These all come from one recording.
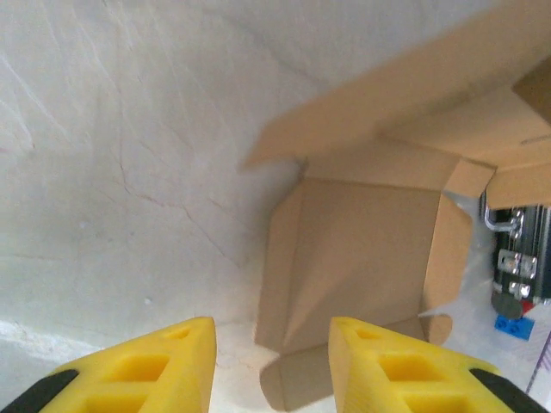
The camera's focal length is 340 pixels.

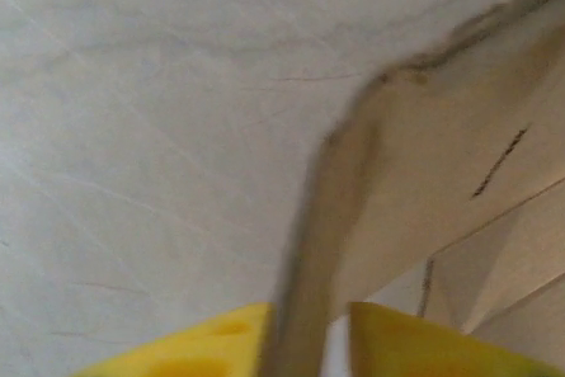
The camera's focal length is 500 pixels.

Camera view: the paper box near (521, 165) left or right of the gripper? Pretty sure it's right.
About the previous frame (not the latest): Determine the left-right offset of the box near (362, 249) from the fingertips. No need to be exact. Best guess: 8 cm to the right.
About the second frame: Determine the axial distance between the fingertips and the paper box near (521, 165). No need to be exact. 9 cm in the pointing direction.
